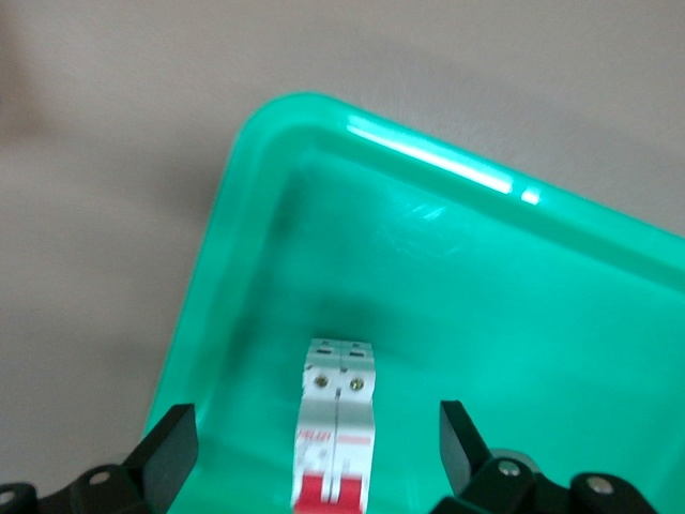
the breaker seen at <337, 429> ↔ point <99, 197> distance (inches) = 7.1
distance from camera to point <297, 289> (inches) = 9.3
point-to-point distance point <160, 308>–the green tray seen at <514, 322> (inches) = 8.1
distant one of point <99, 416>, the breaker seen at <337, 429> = point <99, 416>
